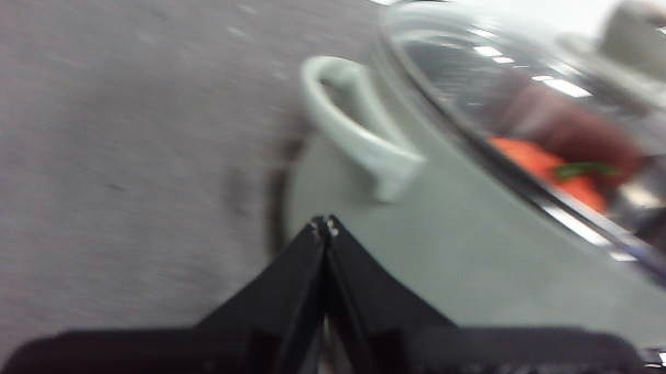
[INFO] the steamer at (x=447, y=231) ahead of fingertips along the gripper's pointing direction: 57 mm
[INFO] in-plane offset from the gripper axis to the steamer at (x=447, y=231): right by 45 mm, down by 30 mm
